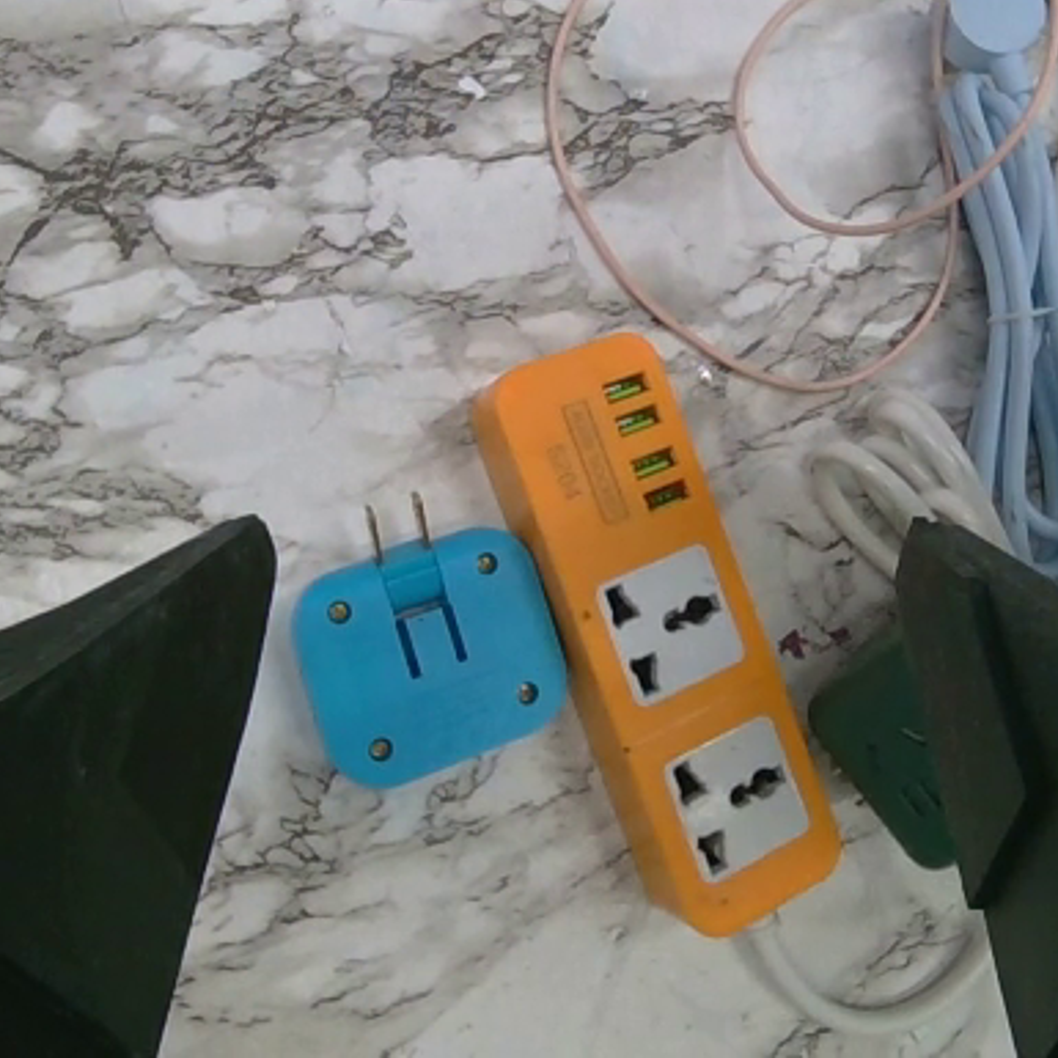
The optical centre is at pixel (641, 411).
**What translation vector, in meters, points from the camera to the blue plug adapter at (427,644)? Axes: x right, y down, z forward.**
(-0.055, 0.060, 0.278)

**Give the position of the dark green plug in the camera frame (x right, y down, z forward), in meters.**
(0.061, 0.082, 0.291)

